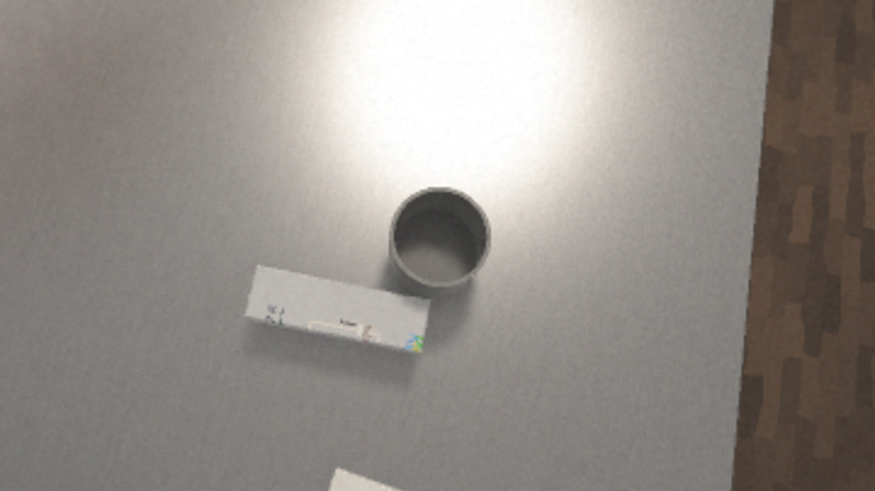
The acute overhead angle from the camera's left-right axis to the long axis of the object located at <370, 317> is 11 deg.
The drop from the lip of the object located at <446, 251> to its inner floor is 39 millimetres.
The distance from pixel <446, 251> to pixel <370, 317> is 58 millimetres.
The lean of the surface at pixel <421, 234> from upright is 90 deg.
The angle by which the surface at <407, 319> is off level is 0 deg.
